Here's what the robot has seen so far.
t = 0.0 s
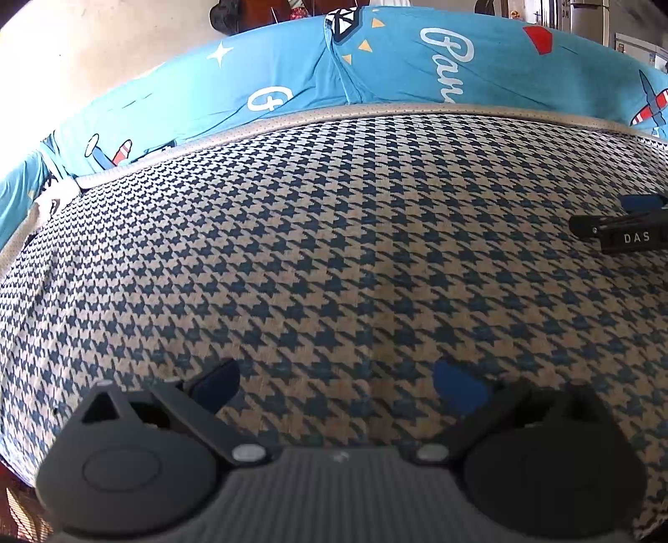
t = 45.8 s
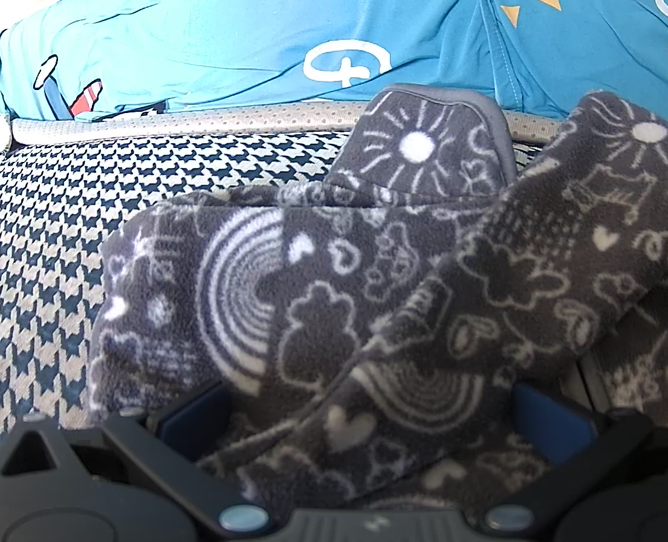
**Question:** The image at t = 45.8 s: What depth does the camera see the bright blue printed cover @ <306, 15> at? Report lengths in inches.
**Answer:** ~13.0 in.

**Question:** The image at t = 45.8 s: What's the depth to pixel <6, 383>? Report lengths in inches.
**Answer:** ~6.9 in.

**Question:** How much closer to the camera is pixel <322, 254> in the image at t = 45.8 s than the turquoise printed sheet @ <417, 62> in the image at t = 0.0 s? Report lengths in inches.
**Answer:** 5.2 in.

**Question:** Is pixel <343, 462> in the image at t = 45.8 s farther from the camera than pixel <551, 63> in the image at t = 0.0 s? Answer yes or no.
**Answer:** No.

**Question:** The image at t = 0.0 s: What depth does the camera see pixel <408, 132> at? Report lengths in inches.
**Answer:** ~13.3 in.

